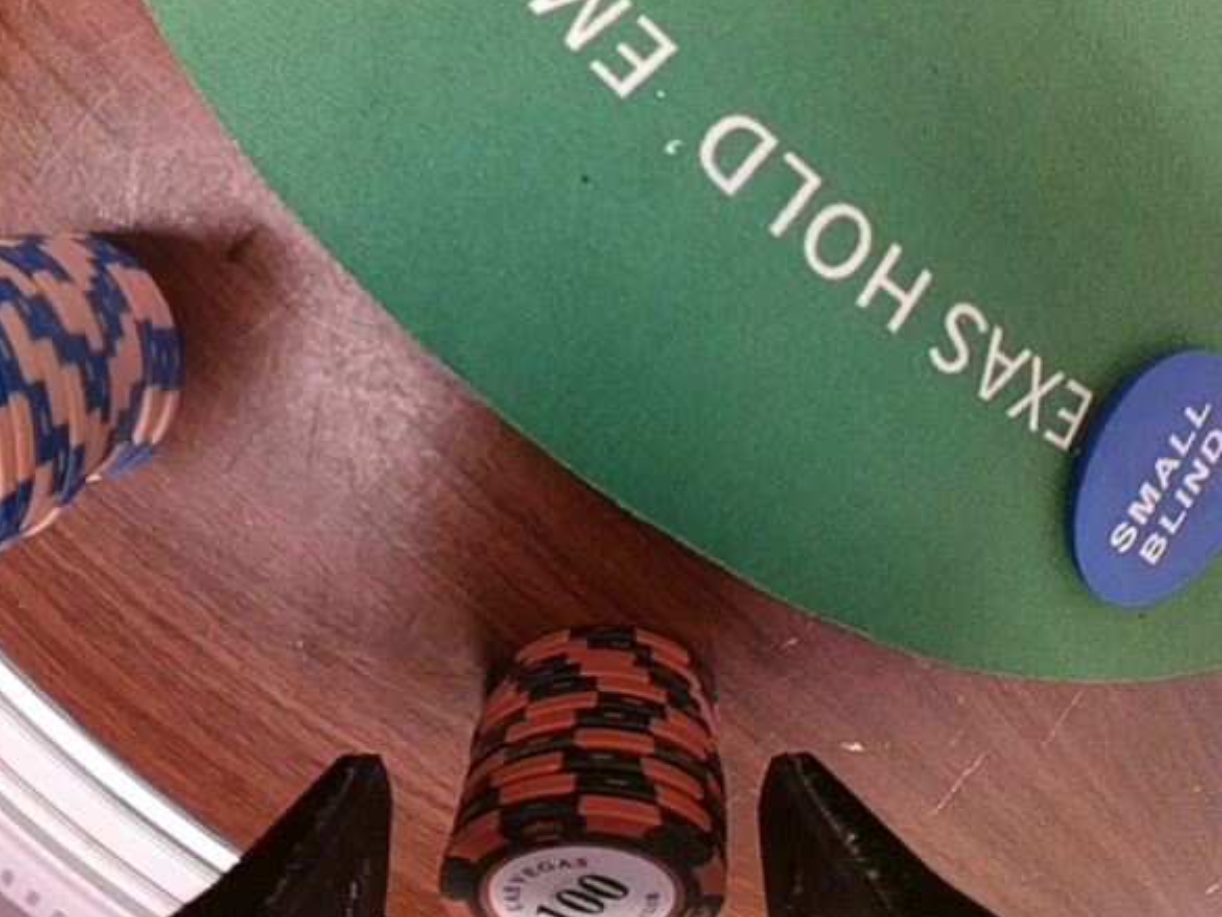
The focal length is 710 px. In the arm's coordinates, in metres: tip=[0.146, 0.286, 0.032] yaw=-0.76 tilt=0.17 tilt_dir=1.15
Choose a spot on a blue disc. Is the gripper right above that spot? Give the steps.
Blue disc: pixel (1149, 479)
Going straight down, the gripper lands at: (575, 798)
Error right in the image ≈ 0.099 m
Error up in the image ≈ 0.041 m
Image right, in the arm's axes = (cos(yaw), sin(yaw)) = (cos(-0.76), sin(-0.76)) = (0.725, -0.689)
Image up, in the arm's axes = (-sin(yaw), cos(yaw)) = (0.689, 0.725)
Move = error right * image right + error up * image up = 0.099 * (0.725, -0.689) + 0.041 * (0.689, 0.725) = (0.100, -0.038) m
Target = tip + move = (0.146, 0.286) + (0.100, -0.038) = (0.246, 0.248) m
Distance to move = sqrt(0.100^2 + (-0.038)^2) = 0.107 m
Lined up (within 0.02 m)? 0.107 >= 0.02, so no
